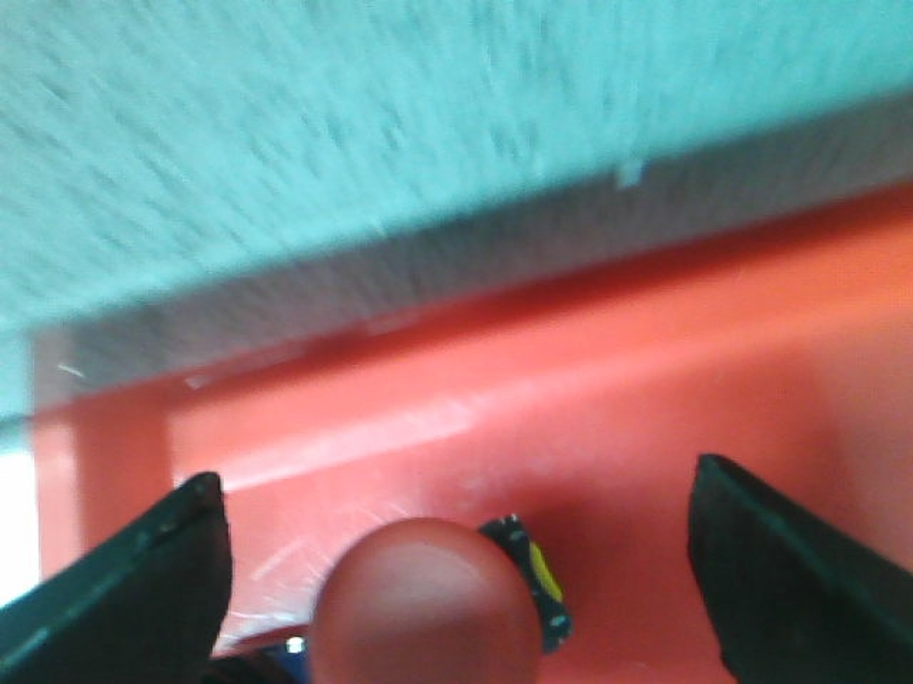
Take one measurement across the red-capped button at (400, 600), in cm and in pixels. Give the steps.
True size ≈ 3.3 cm
Edge pixels: (317, 600), (534, 600)
Size in the image = 534 - 317 = 217 px
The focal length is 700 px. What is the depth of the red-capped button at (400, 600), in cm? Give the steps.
Depth = focal length * true size / size in the image = 700 * 3.3 / 217 = 10.6 cm
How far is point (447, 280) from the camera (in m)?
0.165
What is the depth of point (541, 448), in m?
0.179
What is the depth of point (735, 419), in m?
0.172
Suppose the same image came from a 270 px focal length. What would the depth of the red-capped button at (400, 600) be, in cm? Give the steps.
Depth = focal length * true size / size in the image = 270 * 3.3 / 217 = 4.1 cm
